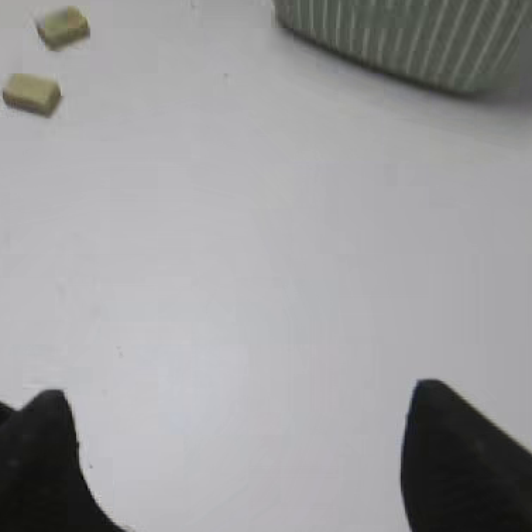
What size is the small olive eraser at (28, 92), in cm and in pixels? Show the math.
Real size ≈ 3.7 cm
Edges: (4, 86), (58, 101)
Apparent size = √((58 - 4)² + (101 - 86)²) = 56 px
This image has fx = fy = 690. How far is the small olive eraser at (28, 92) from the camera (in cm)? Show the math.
Distance from the camera = focal length × real size / apparent size = 690 × 3.7 / 56 = 45.6 cm
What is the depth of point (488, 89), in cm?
48.8
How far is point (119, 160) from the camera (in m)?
0.448
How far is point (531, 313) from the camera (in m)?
0.398
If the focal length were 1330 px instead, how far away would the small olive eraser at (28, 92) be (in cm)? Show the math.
Distance from the camera = focal length × real size / apparent size = 1330 × 3.7 / 56 = 87.9 cm
